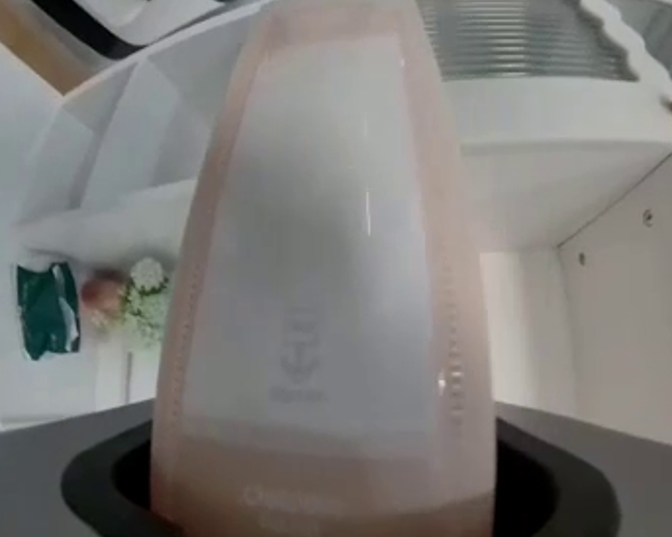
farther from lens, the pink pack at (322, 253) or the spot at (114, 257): The spot at (114, 257)
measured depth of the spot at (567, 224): 27.5 centimeters
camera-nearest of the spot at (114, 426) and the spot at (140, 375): The spot at (114, 426)
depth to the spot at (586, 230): 27.5 centimeters
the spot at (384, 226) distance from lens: 8.6 centimeters
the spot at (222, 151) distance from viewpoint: 9.6 centimeters
